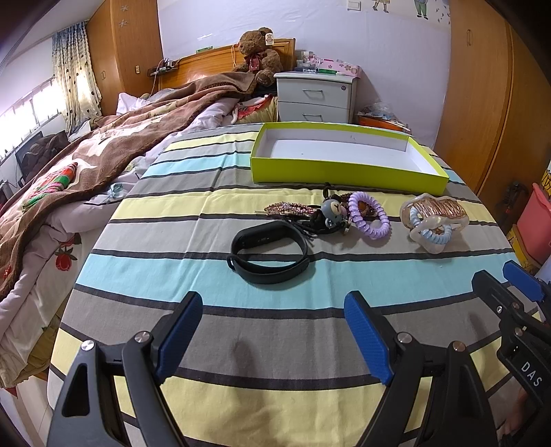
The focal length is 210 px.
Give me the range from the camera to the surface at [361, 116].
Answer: 106.0 centimeters.
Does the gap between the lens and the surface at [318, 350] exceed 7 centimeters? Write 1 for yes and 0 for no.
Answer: 1
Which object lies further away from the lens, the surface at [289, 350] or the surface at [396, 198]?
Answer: The surface at [396, 198].
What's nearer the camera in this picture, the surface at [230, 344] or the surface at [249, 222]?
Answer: The surface at [230, 344].
